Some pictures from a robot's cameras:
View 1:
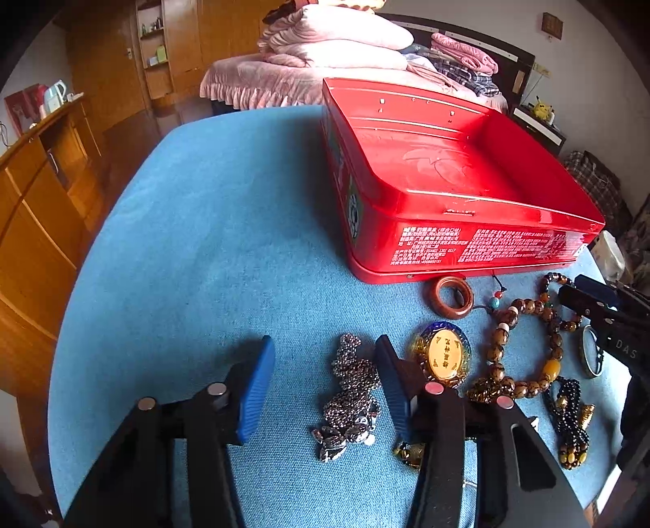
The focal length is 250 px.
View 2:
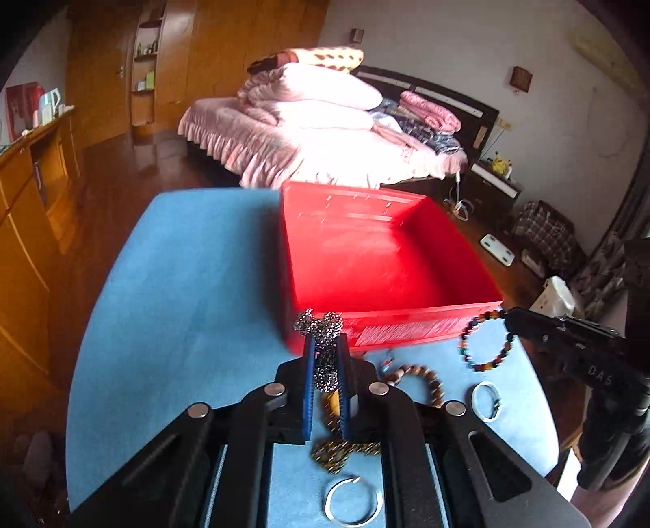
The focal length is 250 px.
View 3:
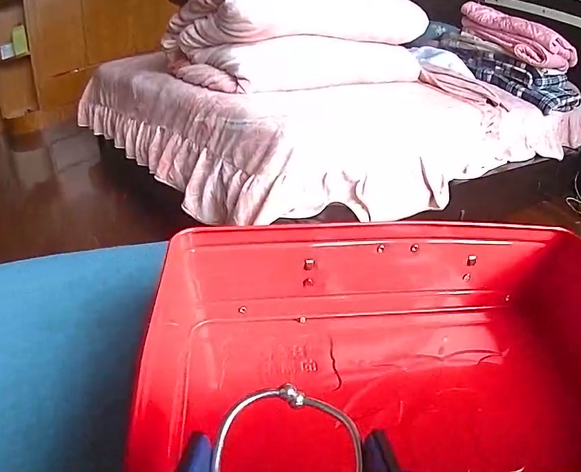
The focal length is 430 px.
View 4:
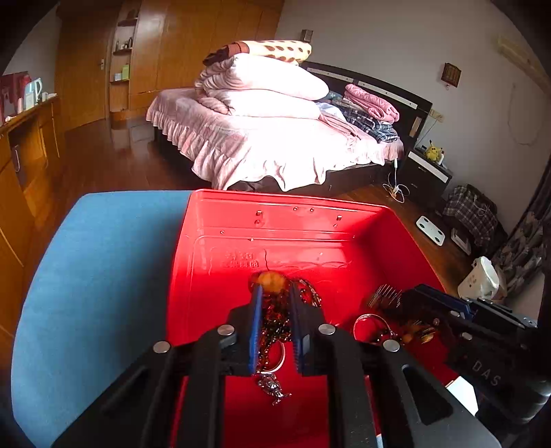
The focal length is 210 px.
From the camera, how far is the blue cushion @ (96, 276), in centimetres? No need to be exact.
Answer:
17 centimeters
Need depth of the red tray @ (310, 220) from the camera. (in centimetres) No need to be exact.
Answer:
25 centimeters
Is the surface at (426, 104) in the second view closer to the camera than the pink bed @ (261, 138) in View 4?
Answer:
no
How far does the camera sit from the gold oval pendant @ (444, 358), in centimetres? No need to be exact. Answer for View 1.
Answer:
11 centimeters
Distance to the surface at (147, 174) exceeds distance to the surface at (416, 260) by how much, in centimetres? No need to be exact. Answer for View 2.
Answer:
109 centimeters
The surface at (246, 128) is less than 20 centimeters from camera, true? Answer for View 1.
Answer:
no
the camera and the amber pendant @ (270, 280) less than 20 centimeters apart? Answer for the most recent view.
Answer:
yes
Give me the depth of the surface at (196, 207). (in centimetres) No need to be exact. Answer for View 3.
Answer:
99 centimeters
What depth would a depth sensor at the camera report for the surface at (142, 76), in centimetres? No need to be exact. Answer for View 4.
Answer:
181 centimeters
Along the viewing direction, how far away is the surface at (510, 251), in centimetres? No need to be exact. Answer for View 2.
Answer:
163 centimeters
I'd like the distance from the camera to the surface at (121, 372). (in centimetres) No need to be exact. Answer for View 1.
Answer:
10 centimeters
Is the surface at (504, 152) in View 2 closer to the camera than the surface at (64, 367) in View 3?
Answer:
no
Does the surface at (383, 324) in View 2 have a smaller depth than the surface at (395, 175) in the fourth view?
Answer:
yes
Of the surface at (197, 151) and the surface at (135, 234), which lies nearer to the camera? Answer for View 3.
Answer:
the surface at (197, 151)
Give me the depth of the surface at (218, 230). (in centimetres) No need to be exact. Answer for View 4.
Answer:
24 centimeters
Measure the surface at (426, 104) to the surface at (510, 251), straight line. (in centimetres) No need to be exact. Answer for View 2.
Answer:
132 centimeters
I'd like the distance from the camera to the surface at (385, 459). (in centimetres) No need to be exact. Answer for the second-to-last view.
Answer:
9 centimeters
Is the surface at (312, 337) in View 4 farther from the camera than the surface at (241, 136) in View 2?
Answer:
no
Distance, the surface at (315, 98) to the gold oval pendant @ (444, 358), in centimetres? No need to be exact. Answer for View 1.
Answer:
90 centimeters
